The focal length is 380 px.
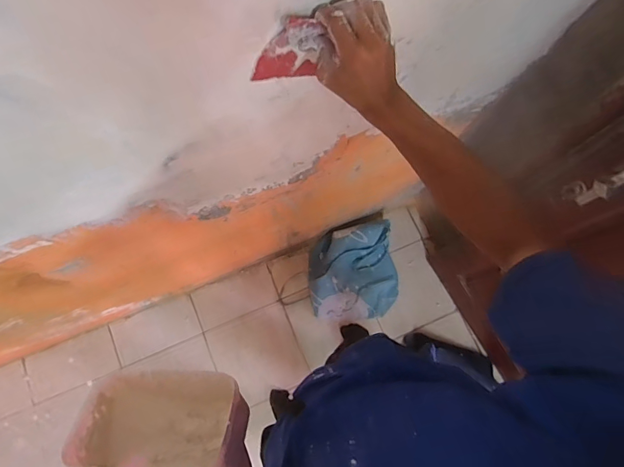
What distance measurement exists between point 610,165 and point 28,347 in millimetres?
1762

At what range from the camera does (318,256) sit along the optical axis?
1516 mm

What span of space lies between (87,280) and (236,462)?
2.222 feet

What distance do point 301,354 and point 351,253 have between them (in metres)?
0.432

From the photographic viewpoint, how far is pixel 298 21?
0.389 metres

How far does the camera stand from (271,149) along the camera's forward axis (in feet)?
2.194

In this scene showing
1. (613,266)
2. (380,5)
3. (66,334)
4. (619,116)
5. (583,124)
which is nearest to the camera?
(380,5)

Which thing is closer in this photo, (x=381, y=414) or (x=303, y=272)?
(x=381, y=414)

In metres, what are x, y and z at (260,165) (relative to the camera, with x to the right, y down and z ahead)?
(-0.094, -0.124, 0.700)

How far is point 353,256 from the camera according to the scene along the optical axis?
4.965 feet

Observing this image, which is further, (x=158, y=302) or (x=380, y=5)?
(x=158, y=302)

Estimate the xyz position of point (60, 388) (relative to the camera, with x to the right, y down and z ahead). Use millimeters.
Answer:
(-904, 557, 1382)

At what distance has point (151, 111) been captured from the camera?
0.448 meters

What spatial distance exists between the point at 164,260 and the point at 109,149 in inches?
24.51

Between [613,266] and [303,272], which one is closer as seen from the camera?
[613,266]

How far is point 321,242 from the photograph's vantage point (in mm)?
1510

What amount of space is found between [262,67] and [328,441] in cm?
44.1

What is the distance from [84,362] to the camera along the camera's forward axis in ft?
4.612

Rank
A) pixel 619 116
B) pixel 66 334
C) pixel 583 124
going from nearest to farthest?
pixel 619 116 < pixel 583 124 < pixel 66 334

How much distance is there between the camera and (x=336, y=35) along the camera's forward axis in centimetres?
38.9

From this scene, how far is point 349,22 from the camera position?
1.265 ft

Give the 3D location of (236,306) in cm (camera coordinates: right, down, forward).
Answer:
(-28.7, 28.0, 146.6)

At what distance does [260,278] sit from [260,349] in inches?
10.57
